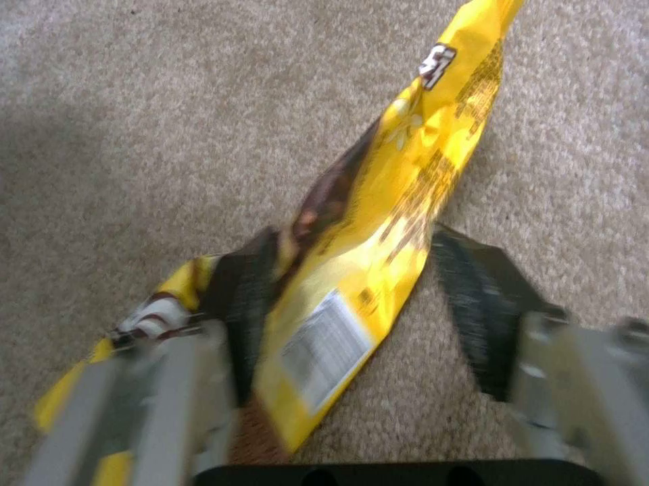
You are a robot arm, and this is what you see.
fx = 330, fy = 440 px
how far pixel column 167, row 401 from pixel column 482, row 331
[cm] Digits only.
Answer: 8.2
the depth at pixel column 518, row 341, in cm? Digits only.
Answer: 8.7
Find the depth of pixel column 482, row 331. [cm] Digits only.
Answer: 9.4
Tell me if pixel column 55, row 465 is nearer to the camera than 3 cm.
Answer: no
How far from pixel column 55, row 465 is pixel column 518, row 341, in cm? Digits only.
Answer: 10.5
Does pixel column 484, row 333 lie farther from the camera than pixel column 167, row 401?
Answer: yes
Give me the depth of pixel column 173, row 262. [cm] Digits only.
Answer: 18.0
